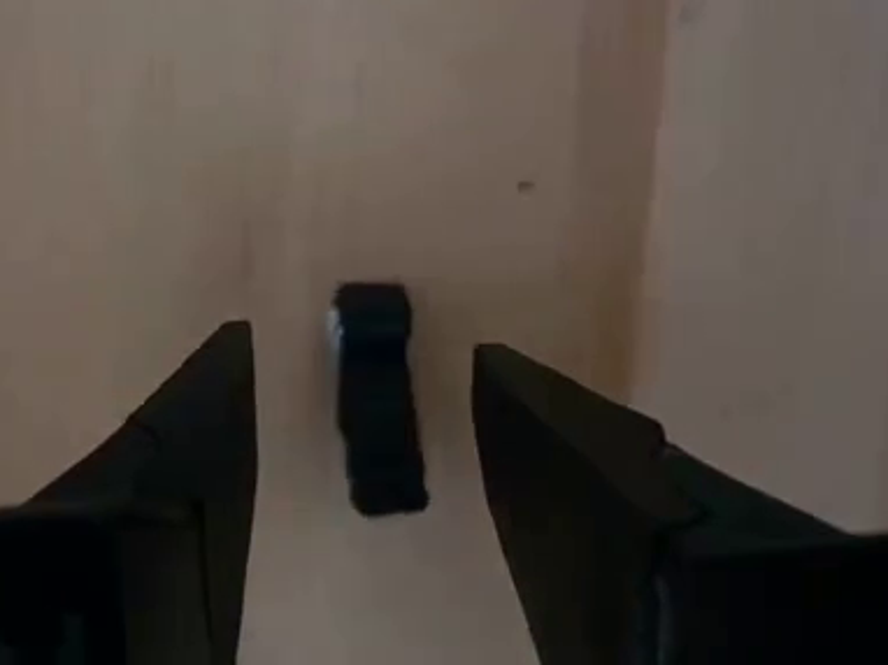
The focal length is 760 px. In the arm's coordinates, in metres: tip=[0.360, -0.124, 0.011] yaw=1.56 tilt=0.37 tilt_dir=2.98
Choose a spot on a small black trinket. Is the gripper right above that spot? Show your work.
Small black trinket: at (377, 398)
Where the gripper would land: (399, 378)
Offset right in the image ≈ -0.004 m
Offset up in the image ≈ -0.003 m
Image right, in the arm's axes = (cos(yaw), sin(yaw)) = (cos(1.56), sin(1.56)) = (0.011, 1.000)
Image up, in the arm's axes = (-sin(yaw), cos(yaw)) = (-1.000, 0.011)
Move = offset right * image right + offset up * image up = -0.004 * (0.011, 1.000) + (-0.003) * (-1.000, 0.011) = (0.003, -0.004) m
Goal = tip + move = (0.360, -0.124) + (0.003, -0.004) = (0.363, -0.128) m
Distance to move = sqrt(0.003^2 + (-0.004)^2) = 0.005 m
Lined up (within 0.02 m)? 0.005 < 0.02, so yes
